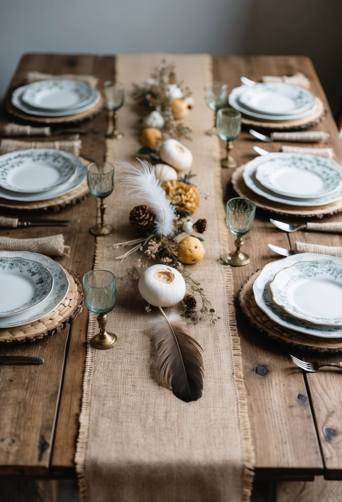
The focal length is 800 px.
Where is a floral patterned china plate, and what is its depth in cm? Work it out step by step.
Pixel: (299, 176)
Opposite edges: (255, 173), (341, 179)
Size in the image = sqrt((341 - 255)^2 + (179 - 173)^2) = 86 px
True size ≈ 24.3 cm
Depth = focal length * true size / size in the image = 800 * 24.3 / 86 = 226.0 cm
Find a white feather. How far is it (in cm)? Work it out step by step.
Pixel: (148, 192)
Opposite edges: (124, 160), (171, 230)
Size in the image = sqrt((171 - 124)^2 + (230 - 160)^2) = 84 px
True size ≈ 21.5 cm
Depth = focal length * true size / size in the image = 800 * 21.5 / 84 = 204.8 cm
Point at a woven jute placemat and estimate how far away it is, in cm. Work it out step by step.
Pixel: (55, 119)
Opposite edges: (10, 114), (100, 111)
Size in the image = sqrt((100 - 10)^2 + (114 - 111)^2) = 90 px
True size ≈ 28.5 cm
Depth = focal length * true size / size in the image = 800 * 28.5 / 90 = 253.3 cm
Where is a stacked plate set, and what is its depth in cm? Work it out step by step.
Pixel: (55, 98)
Opposite edges: (11, 100), (99, 95)
Size in the image = sqrt((99 - 11)^2 + (100 - 95)^2) = 88 px
True size ≈ 29.0 cm
Depth = focal length * true size / size in the image = 800 * 29.0 / 88 = 263.6 cm
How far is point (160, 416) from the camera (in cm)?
167.9
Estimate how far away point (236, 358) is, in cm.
178.3
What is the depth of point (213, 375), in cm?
175.1
